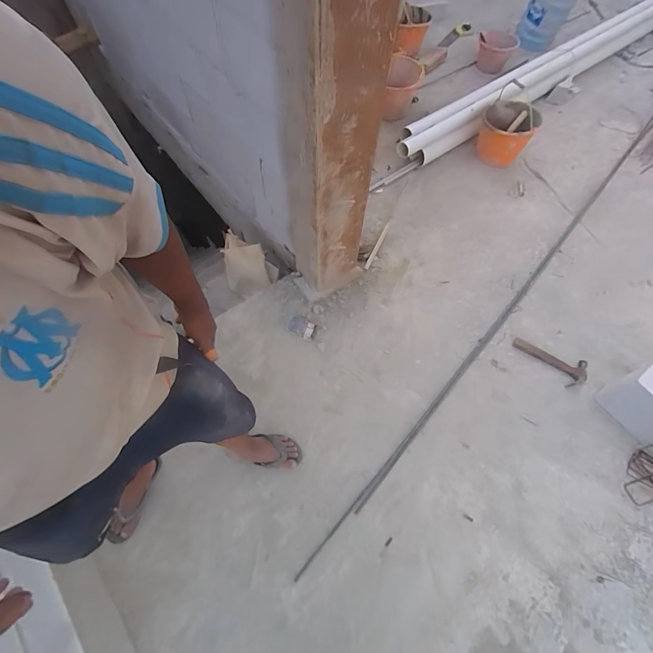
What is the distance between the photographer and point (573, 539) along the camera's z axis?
3.902ft

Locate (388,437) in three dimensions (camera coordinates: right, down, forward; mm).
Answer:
(223, 396, 1300)

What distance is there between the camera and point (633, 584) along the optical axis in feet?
3.74

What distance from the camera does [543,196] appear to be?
2.05 m

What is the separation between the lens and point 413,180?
210.8 centimetres

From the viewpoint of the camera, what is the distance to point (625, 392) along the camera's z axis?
4.294 ft

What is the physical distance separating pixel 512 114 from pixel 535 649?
243.8 centimetres

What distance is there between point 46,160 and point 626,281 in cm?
227.4

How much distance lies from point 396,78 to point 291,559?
2.59m

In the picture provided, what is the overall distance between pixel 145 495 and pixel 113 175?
1214 millimetres

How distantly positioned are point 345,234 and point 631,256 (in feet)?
5.13

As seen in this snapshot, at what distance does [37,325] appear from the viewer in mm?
213

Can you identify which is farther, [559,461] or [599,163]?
[599,163]

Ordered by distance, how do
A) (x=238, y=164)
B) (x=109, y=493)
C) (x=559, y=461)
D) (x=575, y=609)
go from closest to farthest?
(x=109, y=493), (x=575, y=609), (x=559, y=461), (x=238, y=164)

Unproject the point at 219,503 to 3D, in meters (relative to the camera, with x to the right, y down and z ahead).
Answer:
(-0.350, 0.579, 1.189)

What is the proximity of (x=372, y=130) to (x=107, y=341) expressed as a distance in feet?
3.33

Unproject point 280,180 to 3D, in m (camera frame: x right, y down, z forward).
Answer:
(-0.175, -0.551, 1.376)

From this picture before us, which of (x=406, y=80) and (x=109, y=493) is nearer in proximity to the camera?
(x=109, y=493)

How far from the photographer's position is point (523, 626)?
1.07 meters

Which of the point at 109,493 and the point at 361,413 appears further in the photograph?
the point at 361,413

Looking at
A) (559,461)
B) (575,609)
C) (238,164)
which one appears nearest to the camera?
(575,609)

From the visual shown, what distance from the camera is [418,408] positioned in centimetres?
136.3

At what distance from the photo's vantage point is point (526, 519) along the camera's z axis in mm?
1204
